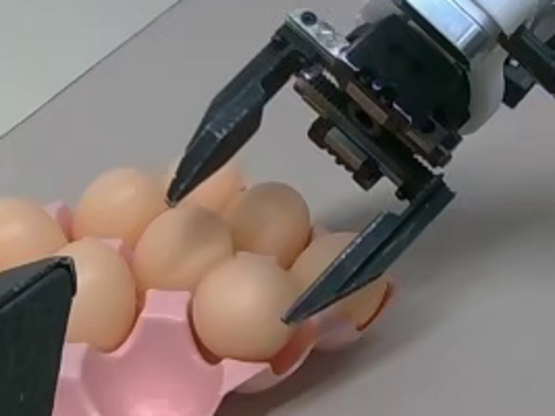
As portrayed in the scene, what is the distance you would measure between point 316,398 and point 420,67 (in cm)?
13.1

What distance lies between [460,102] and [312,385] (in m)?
0.123

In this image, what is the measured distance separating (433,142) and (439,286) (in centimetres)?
10.6

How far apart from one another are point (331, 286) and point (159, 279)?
7.4cm

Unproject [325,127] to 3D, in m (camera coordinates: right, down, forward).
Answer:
(0.019, -0.032, 0.327)

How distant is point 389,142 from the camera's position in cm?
31.4

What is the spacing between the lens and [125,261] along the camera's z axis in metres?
0.326

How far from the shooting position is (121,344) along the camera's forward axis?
0.970ft

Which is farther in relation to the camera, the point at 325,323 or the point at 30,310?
the point at 325,323

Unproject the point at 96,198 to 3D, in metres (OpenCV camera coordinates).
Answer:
(-0.077, -0.004, 0.348)

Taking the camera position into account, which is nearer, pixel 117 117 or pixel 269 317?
pixel 269 317

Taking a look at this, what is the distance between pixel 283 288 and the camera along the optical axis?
0.302 metres

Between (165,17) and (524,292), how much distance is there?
15.47 inches

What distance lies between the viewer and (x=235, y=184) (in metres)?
0.376

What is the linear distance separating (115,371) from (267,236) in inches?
3.54

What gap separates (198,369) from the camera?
0.292 m

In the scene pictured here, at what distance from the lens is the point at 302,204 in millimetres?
357

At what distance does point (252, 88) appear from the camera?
293mm

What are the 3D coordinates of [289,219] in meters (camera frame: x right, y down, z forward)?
(0.005, 0.005, 0.348)

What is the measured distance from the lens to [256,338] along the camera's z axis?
0.929 feet

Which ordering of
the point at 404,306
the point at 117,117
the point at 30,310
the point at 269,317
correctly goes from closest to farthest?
the point at 30,310 < the point at 269,317 < the point at 404,306 < the point at 117,117

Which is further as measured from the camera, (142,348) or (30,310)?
(142,348)

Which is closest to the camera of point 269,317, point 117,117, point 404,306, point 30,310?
point 30,310
